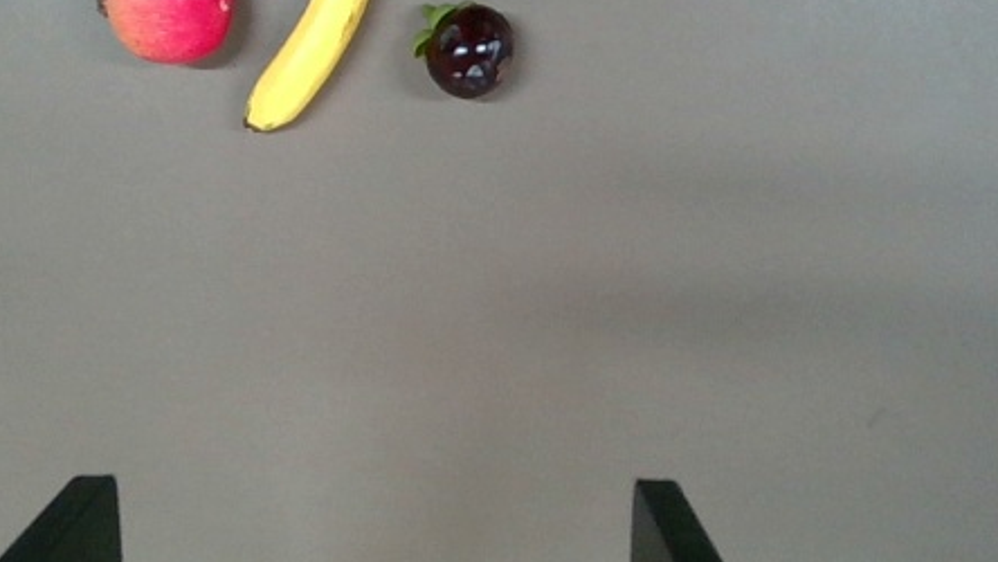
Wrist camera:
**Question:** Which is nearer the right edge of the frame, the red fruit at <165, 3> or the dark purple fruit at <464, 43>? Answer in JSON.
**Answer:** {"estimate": "the dark purple fruit"}

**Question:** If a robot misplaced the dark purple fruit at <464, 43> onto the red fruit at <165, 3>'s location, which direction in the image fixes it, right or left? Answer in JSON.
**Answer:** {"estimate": "right"}

